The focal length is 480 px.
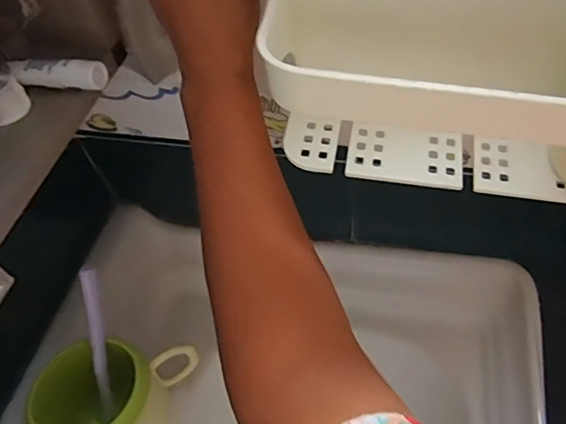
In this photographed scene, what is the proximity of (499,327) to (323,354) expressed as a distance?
0.977 feet

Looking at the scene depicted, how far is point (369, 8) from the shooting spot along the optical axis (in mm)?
244

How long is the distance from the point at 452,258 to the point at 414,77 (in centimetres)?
31.6

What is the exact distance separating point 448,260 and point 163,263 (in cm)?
32.5

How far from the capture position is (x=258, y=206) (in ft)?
0.98

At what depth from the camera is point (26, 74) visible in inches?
12.45

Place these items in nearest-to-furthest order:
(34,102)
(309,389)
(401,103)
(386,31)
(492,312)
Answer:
1. (401,103)
2. (386,31)
3. (309,389)
4. (34,102)
5. (492,312)

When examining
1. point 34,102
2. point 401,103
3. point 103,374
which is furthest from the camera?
point 103,374

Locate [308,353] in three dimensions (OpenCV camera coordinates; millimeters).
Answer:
(17, 80, 286)

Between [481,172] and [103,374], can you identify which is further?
[103,374]

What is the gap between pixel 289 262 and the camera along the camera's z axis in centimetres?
29.8

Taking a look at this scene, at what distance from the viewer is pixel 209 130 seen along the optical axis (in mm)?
305

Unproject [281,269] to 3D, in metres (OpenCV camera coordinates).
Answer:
(0.001, 0.033, 0.295)

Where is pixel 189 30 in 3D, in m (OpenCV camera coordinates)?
(-0.054, -0.107, 0.286)

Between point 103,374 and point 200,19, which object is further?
point 103,374

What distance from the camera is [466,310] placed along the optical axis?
0.52 metres

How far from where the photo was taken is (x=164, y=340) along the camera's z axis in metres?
0.56

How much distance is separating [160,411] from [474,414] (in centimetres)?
30.8

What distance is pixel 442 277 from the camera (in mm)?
530

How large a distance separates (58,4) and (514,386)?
511mm

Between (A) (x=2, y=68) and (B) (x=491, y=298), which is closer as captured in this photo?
(A) (x=2, y=68)

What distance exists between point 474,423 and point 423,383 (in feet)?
0.21

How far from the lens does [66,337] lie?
52.8cm
